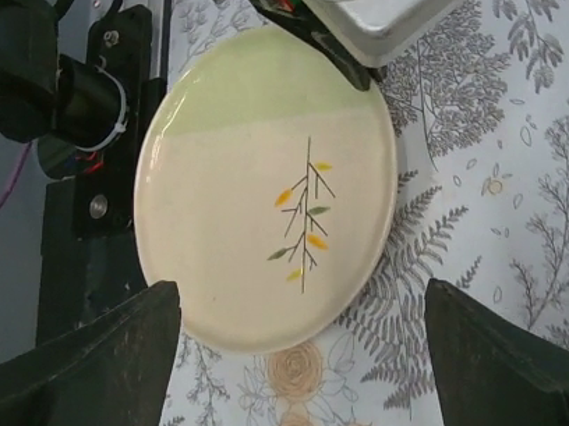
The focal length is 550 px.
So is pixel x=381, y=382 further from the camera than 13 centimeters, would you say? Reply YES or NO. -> YES
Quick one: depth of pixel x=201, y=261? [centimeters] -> 37.2 centimeters
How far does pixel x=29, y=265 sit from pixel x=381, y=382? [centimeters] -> 33.5 centimeters
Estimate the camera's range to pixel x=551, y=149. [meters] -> 0.284 meters
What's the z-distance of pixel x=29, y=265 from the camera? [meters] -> 0.486 meters
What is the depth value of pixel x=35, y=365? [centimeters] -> 8.8 centimeters
